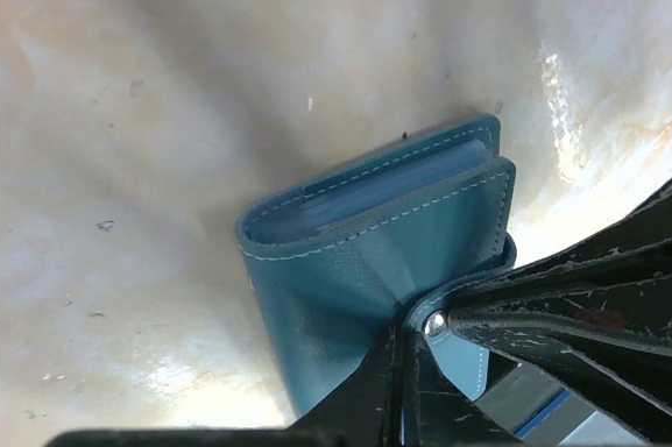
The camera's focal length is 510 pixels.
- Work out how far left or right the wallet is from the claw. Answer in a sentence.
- It's 0.005 metres left.
